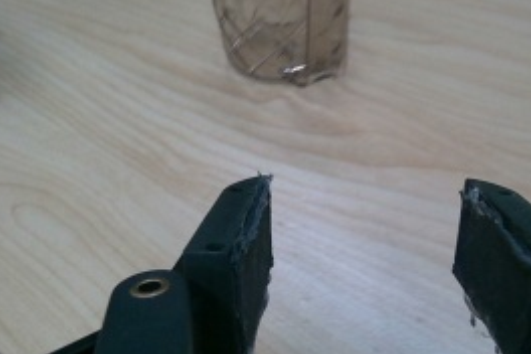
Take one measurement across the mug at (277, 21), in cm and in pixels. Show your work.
Real span ≈ 7.1 cm
Edges: (218, 21), (348, 21)
Span in the image = 348 − 218 = 130 px
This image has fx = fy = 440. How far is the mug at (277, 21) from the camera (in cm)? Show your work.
Distance from the camera = focal length × real span ÷ span in the image = 440 × 7.1 ÷ 130 = 24.0 cm
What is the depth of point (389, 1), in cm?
31.3
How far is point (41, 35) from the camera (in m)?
0.29
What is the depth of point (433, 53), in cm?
26.7
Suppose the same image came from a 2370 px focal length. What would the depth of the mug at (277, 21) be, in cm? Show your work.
Distance from the camera = focal length × real span ÷ span in the image = 2370 × 7.1 ÷ 130 = 129.4 cm
